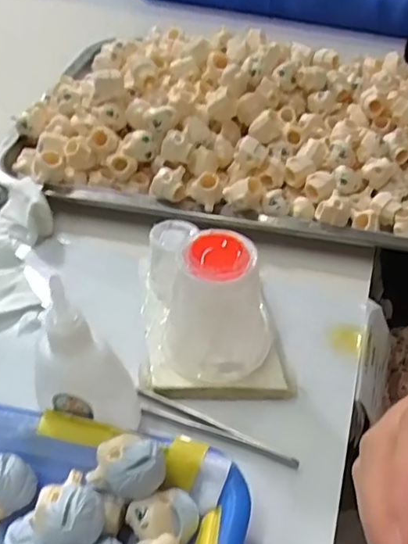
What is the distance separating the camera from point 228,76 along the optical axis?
15.56 inches

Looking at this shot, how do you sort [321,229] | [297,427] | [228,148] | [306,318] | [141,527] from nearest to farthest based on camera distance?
[141,527] < [297,427] < [306,318] < [321,229] < [228,148]

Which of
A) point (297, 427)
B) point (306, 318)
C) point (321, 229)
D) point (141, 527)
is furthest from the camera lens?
point (321, 229)

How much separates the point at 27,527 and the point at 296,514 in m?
0.114

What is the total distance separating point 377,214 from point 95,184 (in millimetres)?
195

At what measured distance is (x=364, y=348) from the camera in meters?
0.306

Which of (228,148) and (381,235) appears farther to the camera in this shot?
(228,148)

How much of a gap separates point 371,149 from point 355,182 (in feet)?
0.089

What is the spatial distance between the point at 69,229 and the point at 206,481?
0.728 feet

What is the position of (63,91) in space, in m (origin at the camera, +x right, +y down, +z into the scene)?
(-0.097, -0.125, 0.418)

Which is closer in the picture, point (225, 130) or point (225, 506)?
point (225, 506)

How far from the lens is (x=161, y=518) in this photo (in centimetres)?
21.1

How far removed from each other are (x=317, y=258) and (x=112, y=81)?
183 millimetres

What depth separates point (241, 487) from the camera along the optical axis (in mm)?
219

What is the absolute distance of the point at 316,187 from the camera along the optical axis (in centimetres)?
37.2

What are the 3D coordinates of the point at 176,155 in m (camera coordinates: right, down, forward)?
(-0.017, -0.076, 0.381)

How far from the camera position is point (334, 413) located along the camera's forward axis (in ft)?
0.914

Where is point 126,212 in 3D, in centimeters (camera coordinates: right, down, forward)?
(-5.2, -4.0, 38.9)

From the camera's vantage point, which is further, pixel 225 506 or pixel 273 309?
pixel 273 309

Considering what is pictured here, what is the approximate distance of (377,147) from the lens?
39.0 centimetres

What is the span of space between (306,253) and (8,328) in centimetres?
18.9

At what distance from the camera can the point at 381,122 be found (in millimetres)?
423

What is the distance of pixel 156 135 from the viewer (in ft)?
1.259
